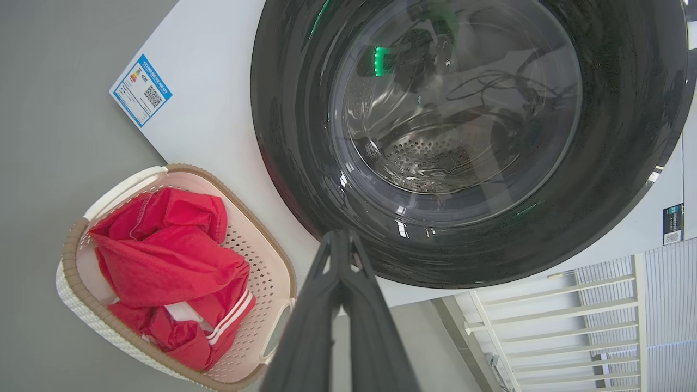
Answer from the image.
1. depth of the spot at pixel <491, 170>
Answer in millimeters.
344 mm
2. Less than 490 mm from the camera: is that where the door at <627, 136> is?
Yes
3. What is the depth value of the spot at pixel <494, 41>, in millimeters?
273 mm
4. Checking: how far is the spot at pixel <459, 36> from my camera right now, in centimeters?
28.0 cm
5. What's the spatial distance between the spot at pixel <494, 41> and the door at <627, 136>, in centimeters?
15.9 cm
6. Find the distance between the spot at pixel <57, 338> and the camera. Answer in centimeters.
27.5 cm
